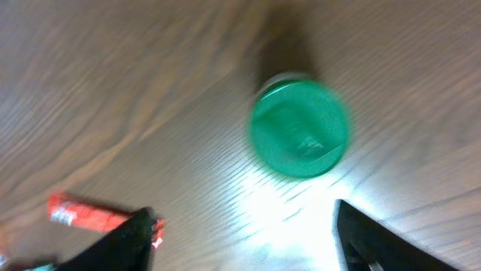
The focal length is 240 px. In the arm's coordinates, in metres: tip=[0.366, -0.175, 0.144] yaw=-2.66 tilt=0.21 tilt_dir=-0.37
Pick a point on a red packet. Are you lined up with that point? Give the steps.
Red packet: at (71, 211)
Where the gripper would land: (253, 158)
Error right in the image: about -0.243 m
Error up in the image: about -0.122 m
Image right, in the arm's axes = (cos(yaw), sin(yaw)) = (cos(-2.66), sin(-2.66)) = (-0.886, -0.463)
Image up, in the arm's axes = (-sin(yaw), cos(yaw)) = (0.463, -0.886)
Move = error right * image right + error up * image up = -0.243 * (-0.886, -0.463) + (-0.122) * (0.463, -0.886) = (0.159, 0.221) m
New position = tip + move = (0.366, -0.175) + (0.159, 0.221) = (0.525, 0.046) m
Length of the move = sqrt(0.159^2 + 0.221^2) = 0.272 m
Lined up (within 0.02 m)? 0.272 >= 0.02, so no
